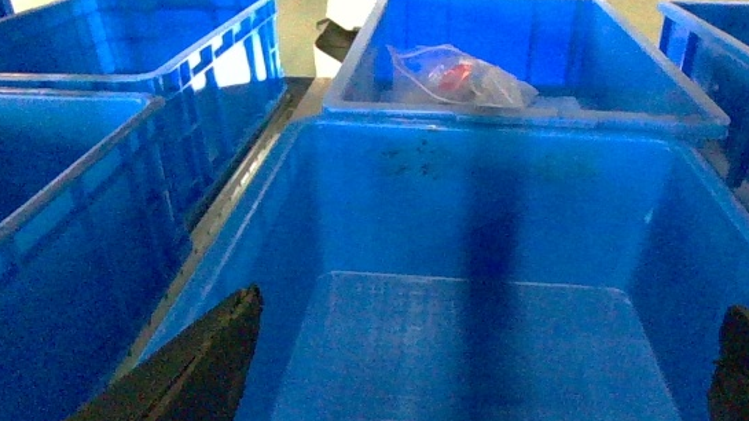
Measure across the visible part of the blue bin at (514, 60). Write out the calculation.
Real size ≈ 35.0 cm
Edges: (351, 50), (680, 71)
Apparent size = √((680 − 351)² + (71 − 50)²) = 330 px
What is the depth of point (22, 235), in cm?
33.1
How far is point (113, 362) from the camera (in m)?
0.43
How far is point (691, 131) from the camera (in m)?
0.45
